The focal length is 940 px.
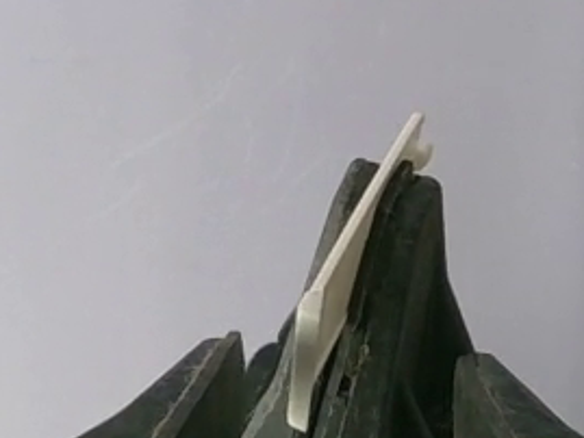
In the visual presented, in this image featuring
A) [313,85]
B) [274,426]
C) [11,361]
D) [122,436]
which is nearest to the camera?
[122,436]

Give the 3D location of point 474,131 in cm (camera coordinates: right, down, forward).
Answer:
(15.2, -7.2, 77.6)

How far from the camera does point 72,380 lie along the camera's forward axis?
2.311ft

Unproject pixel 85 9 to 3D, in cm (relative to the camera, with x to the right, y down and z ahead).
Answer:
(-14.9, -15.2, 70.6)

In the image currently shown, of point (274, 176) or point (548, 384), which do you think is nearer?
point (274, 176)

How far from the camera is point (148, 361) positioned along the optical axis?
717mm

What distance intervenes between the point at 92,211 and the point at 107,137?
0.056m

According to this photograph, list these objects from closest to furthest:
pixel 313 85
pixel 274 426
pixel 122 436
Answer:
pixel 122 436 < pixel 274 426 < pixel 313 85

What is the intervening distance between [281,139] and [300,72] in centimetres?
5.5

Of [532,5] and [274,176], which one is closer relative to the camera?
[274,176]

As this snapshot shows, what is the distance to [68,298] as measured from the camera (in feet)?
2.310

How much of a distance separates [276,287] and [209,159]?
112mm

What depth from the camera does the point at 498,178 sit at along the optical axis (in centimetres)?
78.1

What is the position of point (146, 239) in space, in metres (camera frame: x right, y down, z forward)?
(-0.108, 0.016, 0.716)

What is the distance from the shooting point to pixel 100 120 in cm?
70.9

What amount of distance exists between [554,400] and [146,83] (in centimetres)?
42.9

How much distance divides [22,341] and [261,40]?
28.9 centimetres

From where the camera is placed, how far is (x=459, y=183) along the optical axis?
0.773 metres

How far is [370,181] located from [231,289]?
56.9cm

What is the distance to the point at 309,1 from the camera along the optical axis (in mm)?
745

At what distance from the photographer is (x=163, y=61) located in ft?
2.358

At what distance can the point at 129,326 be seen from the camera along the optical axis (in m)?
0.713

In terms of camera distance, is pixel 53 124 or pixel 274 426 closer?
pixel 274 426
